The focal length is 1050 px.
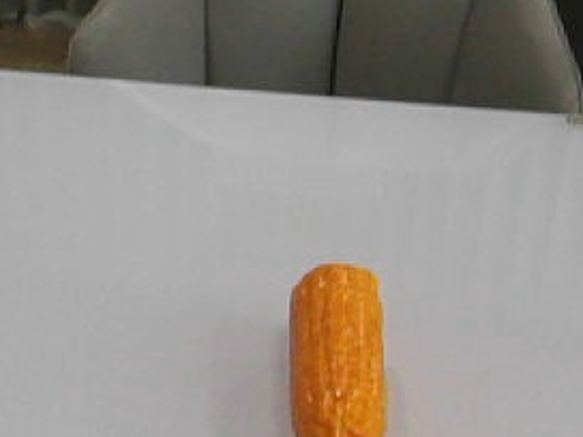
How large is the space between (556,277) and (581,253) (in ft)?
0.144

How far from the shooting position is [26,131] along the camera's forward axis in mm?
778

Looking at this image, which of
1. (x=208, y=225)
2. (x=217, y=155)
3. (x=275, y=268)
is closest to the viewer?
(x=275, y=268)

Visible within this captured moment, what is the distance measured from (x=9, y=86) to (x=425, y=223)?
392mm

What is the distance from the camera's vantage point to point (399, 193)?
0.717 metres

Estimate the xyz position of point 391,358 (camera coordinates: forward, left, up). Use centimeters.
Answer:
(51.2, -4.9, -6.8)

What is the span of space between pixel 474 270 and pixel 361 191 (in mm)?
130

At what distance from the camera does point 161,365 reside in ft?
1.609

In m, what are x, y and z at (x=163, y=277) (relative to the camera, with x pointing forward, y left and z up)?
(0.574, 0.070, -0.032)

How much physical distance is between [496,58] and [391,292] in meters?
0.452

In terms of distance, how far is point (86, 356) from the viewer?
0.494 meters

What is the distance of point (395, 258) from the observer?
2.031 feet

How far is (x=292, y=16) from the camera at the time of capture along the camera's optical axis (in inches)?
40.76

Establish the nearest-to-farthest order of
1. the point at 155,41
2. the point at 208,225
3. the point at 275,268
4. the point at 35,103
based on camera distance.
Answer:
the point at 275,268
the point at 208,225
the point at 35,103
the point at 155,41

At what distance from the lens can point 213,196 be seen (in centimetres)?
69.0

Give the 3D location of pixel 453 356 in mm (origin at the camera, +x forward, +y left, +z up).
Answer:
(518, -80, -68)

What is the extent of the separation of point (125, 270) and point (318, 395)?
195mm

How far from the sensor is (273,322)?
1.764 feet

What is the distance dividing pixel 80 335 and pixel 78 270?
7.1 cm

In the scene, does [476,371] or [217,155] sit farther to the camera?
[217,155]

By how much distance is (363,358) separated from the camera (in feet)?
1.435

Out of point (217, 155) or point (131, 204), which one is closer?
point (131, 204)
